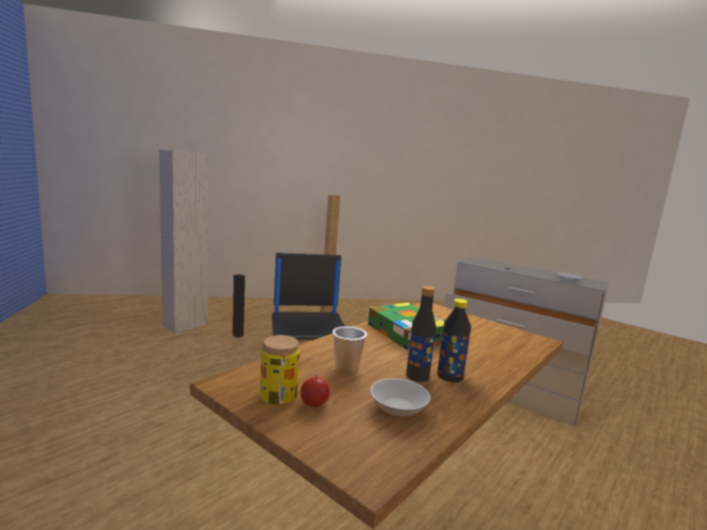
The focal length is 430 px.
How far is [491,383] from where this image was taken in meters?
1.077

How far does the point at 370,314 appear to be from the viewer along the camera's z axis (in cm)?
139.3

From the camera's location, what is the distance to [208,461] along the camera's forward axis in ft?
6.735

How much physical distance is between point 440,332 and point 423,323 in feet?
0.922

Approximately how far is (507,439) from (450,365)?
5.480ft

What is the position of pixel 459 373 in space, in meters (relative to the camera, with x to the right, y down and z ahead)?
(0.262, 0.267, 1.065)

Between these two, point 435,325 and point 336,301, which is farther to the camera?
point 336,301

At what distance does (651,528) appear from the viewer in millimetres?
1869

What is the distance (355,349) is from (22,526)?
1587mm

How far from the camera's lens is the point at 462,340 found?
1.043 m

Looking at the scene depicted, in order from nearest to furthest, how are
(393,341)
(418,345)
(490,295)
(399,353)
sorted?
1. (418,345)
2. (399,353)
3. (393,341)
4. (490,295)

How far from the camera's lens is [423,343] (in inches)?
40.67

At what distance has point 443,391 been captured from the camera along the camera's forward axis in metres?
1.018

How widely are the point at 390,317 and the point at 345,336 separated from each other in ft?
0.829

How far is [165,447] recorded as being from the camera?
6.976 feet

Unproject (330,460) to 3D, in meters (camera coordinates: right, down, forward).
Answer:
(-0.039, 0.339, 0.749)

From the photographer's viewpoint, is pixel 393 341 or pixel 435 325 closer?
pixel 435 325
